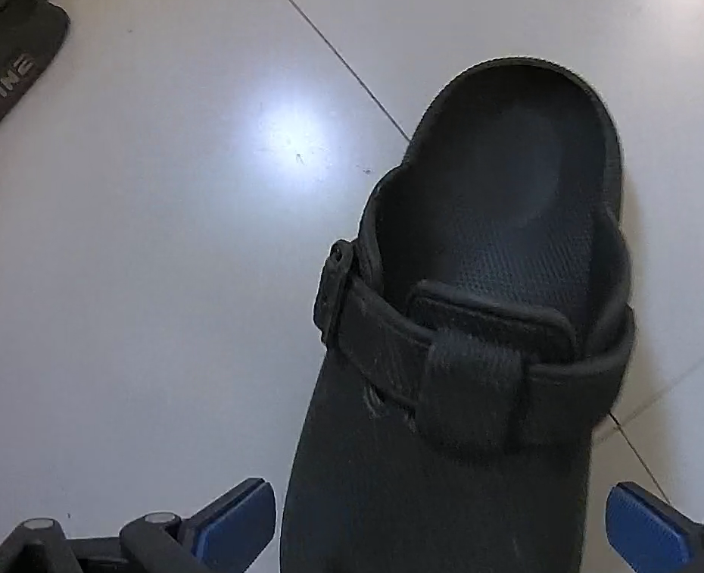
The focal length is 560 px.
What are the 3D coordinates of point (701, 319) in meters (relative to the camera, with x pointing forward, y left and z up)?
(0.227, -0.163, -0.012)

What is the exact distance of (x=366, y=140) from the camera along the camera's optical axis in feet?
0.95

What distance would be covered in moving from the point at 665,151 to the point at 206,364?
0.26m

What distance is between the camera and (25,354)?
0.30m

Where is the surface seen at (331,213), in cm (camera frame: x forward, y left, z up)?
(28.1, 1.1, 3.7)

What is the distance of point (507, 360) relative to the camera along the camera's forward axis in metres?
0.14

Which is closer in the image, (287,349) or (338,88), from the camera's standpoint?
(287,349)

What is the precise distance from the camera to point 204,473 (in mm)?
258

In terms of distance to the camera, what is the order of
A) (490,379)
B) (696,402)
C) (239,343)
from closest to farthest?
(490,379), (696,402), (239,343)

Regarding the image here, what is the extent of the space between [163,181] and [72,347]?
0.350 feet

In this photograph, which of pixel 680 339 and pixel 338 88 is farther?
pixel 338 88

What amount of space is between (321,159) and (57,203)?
18.0cm

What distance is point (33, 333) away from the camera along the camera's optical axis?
0.30 meters

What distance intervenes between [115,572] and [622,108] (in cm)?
29.8

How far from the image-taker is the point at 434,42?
0.986 feet

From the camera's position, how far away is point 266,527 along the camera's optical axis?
11.8cm

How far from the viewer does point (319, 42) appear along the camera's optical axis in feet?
1.04

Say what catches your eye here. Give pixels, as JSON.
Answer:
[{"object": "black clog", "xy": [451, 372]}]
